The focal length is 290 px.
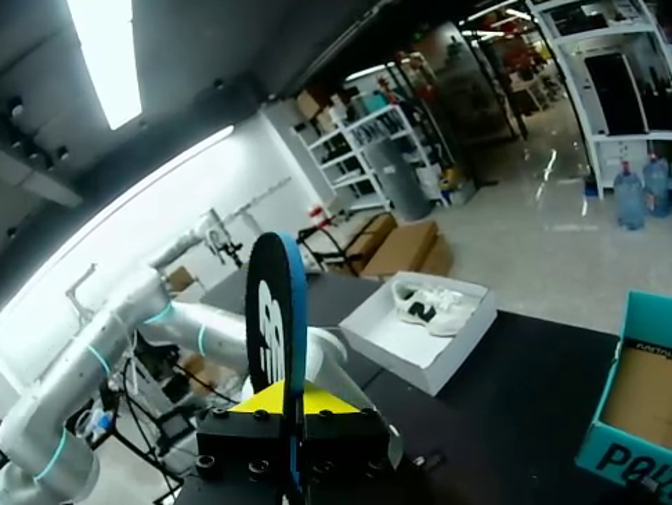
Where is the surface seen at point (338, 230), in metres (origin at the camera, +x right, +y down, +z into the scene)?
(0.037, -0.383, 5.054)

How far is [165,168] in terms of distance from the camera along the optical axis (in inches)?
159.98

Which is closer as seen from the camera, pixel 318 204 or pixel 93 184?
pixel 93 184

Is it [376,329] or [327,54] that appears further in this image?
[327,54]

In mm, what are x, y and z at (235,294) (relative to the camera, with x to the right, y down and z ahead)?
(-764, 313, 2130)

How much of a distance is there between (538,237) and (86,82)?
14.717ft

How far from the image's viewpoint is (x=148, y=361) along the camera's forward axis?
9.761ft

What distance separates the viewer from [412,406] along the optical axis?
0.606m

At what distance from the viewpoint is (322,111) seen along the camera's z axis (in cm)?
463.2

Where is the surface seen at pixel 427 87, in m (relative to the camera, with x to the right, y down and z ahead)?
(1.203, -2.054, 3.126)

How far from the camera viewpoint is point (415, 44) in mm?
4336

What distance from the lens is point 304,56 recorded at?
3818mm

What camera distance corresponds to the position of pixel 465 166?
3417mm

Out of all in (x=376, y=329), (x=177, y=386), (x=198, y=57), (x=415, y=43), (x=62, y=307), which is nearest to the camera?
(x=376, y=329)

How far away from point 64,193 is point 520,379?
4.776 m

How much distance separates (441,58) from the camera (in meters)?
4.472

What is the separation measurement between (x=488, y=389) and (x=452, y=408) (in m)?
0.092

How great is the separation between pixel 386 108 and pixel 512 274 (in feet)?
7.905

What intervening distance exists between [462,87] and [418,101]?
2.503 meters

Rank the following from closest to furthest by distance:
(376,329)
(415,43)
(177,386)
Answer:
(376,329)
(177,386)
(415,43)

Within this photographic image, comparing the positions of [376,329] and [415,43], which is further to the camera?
[415,43]

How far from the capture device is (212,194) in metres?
4.549

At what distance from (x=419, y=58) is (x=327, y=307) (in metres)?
3.450
